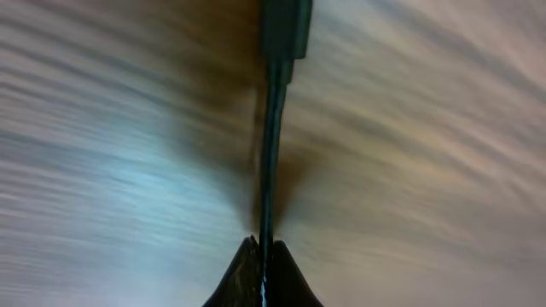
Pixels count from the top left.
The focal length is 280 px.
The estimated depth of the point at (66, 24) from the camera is 2.5 inches.
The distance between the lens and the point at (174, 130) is 3.2 inches.
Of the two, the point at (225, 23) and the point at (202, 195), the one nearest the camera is the point at (225, 23).
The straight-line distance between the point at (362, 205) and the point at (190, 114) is 2.8 inches.
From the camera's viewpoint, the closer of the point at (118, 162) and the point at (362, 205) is the point at (118, 162).
